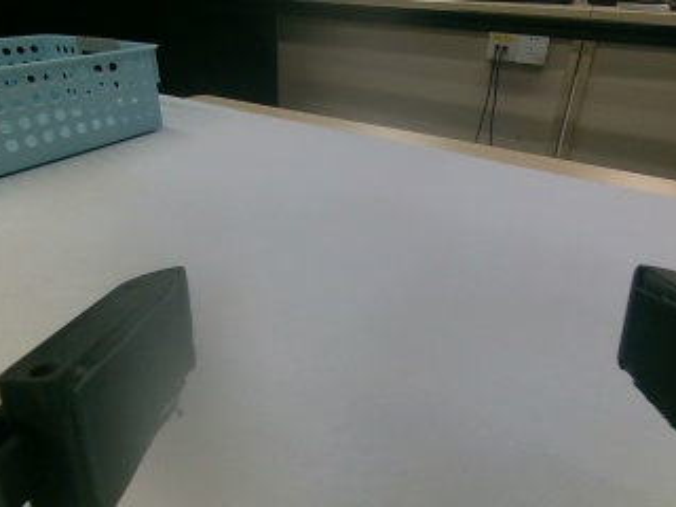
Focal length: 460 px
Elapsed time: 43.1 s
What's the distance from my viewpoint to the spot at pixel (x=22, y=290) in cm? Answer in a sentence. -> The depth of the spot at pixel (x=22, y=290) is 26.4 cm.
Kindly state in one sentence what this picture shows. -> The picture shows a mostly empty pale tabletop viewed between two dark gripper fingers, with a light blue basket at the upper left and a wall socket in the background.
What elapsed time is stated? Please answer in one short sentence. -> The stated elapsed time is 43.1 s.
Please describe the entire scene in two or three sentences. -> A broad, pale tabletop fills most of the view, with a light blue plastic basket standing at the upper left. Two dark gripper fingers extend into the foreground from the left and right edges. In the background, a beige panel carries a white electrical socket with dark cables hanging from it.
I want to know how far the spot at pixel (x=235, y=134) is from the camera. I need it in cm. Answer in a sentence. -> The distance between the lens and the spot at pixel (x=235, y=134) is 48.7 cm.
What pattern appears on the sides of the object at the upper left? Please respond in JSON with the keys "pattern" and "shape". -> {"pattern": "rows of holes", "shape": "round"}
